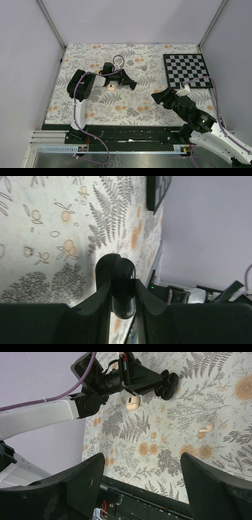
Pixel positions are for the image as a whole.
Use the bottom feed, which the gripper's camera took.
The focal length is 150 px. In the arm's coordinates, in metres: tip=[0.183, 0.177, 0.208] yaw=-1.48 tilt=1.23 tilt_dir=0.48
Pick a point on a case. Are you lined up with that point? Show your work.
Case: at (166, 383)
Going straight down, the gripper lands at: (222, 460)
Offset right in the image ≈ -0.097 m
Offset up in the image ≈ 0.188 m
Image right, in the arm's axes = (cos(yaw), sin(yaw)) = (cos(-1.48), sin(-1.48)) = (0.091, -0.996)
Image up, in the arm's axes = (-sin(yaw), cos(yaw)) = (0.996, 0.091)
Move = offset right × image right + offset up × image up = -0.097 × (0.091, -0.996) + 0.188 × (0.996, 0.091) = (0.178, 0.114) m
Goal = tip + move = (0.183, 0.177) + (0.178, 0.114) = (0.361, 0.291) m
Length of the move = √(0.178² + 0.114²) = 0.211 m
Lined up (within 0.02 m)? 0.211 ≥ 0.02, so no
